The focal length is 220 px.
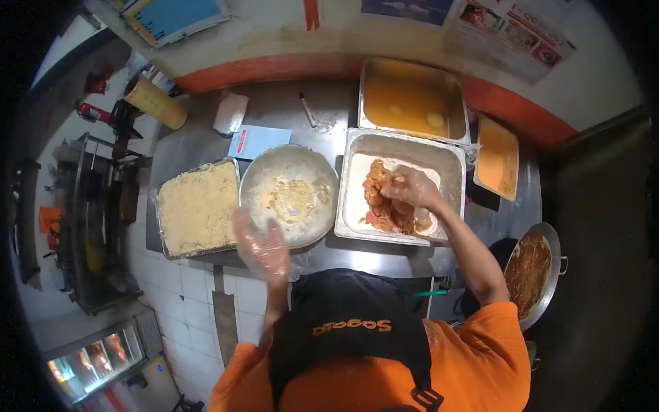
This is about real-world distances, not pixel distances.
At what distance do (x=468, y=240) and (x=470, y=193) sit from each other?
23.59 inches

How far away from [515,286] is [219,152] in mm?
1233

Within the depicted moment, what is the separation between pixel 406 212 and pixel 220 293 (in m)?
1.55

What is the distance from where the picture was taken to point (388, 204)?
1.878 feet

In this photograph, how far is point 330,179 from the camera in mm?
562

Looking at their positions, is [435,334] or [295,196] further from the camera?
[295,196]

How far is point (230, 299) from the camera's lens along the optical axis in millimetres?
1455

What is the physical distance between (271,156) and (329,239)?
0.29 meters

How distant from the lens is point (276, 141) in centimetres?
64.2

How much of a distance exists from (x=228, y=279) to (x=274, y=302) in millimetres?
1333

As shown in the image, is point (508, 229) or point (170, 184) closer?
point (170, 184)

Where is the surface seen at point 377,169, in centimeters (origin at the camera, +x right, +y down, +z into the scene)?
(13.3, -10.3, 58.4)

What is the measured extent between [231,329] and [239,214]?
5.161 feet

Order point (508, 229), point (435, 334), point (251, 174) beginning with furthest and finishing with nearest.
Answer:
1. point (508, 229)
2. point (251, 174)
3. point (435, 334)

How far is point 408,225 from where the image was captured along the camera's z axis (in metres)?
0.56

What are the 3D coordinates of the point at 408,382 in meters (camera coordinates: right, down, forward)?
(0.082, 0.187, 0.158)

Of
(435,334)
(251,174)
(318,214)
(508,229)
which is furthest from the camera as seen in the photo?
(508,229)

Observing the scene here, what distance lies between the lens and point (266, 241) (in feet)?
1.26

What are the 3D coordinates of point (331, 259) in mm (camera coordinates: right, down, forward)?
(4, 163, 642)

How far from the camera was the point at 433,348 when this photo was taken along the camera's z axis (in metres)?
0.21

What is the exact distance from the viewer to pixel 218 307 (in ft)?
4.70

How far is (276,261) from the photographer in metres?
0.38
